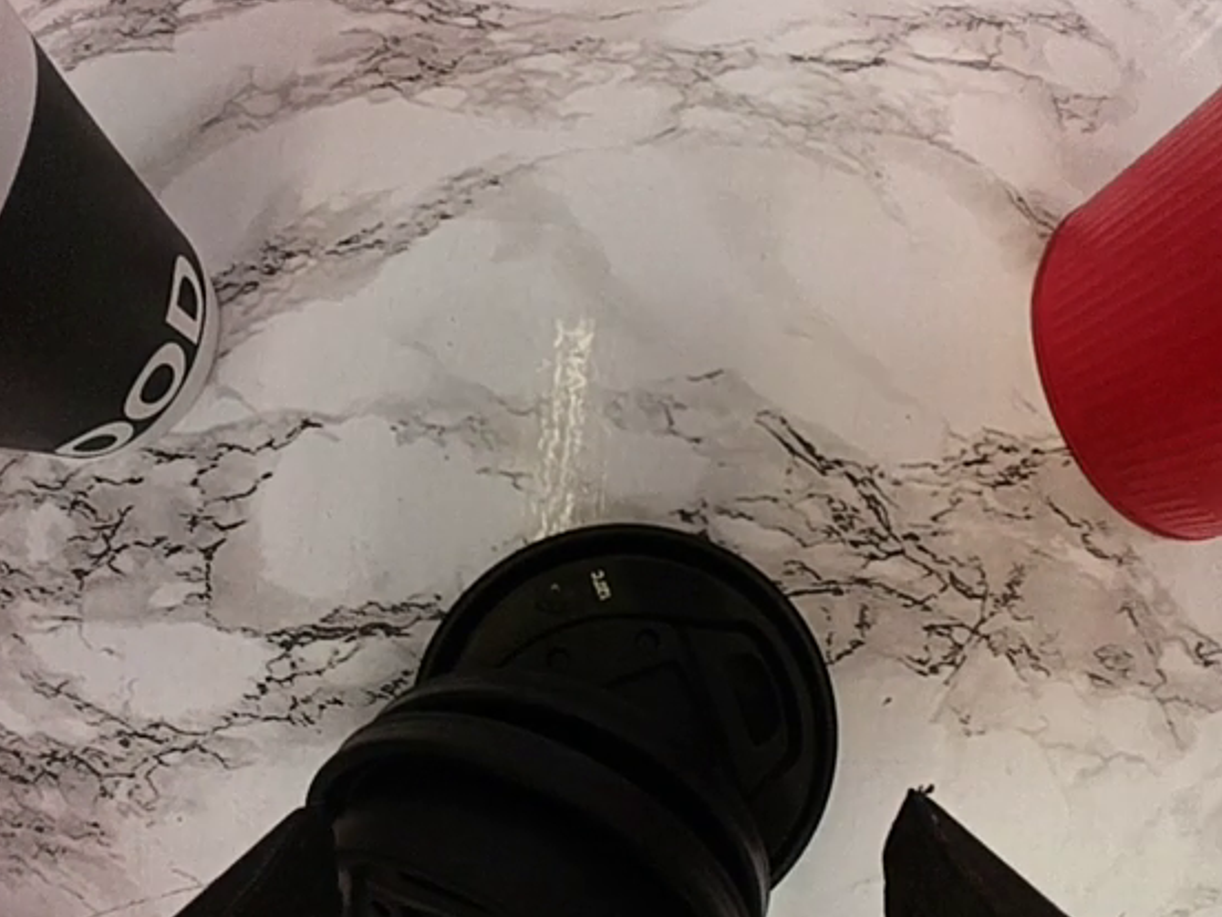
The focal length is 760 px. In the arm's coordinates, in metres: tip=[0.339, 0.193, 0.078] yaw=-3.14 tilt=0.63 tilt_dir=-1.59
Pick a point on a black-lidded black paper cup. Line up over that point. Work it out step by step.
Black-lidded black paper cup: at (63, 297)
Going straight down, the gripper lands at: (610, 838)
Gap right in the picture ≈ -0.094 m
Gap up in the picture ≈ 0.083 m
Picture right, in the arm's axes = (cos(yaw), sin(yaw)) = (cos(-3.14), sin(-3.14)) = (-1.000, -0.002)
Picture up, in the arm's axes = (-sin(yaw), cos(yaw)) = (0.002, -1.000)
Move = gap right * picture right + gap up * picture up = -0.094 * (-1.000, -0.002) + 0.083 * (0.002, -1.000) = (0.094, -0.083) m
Goal = tip + move = (0.339, 0.193) + (0.094, -0.083) = (0.433, 0.110) m
Distance to move = sqrt(0.094^2 + (-0.083)^2) = 0.125 m
Lined up before moving (within 0.02 m)? 0.125 >= 0.02, so no
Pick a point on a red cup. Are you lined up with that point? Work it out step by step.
Red cup: at (1181, 313)
Going straight down, the gripper lands at: (610, 838)
Gap right in the picture ≈ 0.120 m
Gap up in the picture ≈ 0.088 m
Picture right, in the arm's axes = (cos(yaw), sin(yaw)) = (cos(-3.14), sin(-3.14)) = (-1.000, -0.002)
Picture up, in the arm's axes = (-sin(yaw), cos(yaw)) = (0.002, -1.000)
Move = gap right * picture right + gap up * picture up = 0.120 * (-1.000, -0.002) + 0.088 * (0.002, -1.000) = (-0.120, -0.088) m
Goal = tip + move = (0.339, 0.193) + (-0.120, -0.088) = (0.219, 0.105) m
Distance to move = sqrt((-0.120)^2 + (-0.088)^2) = 0.149 m
Lined up (within 0.02 m)? 0.149 >= 0.02, so no
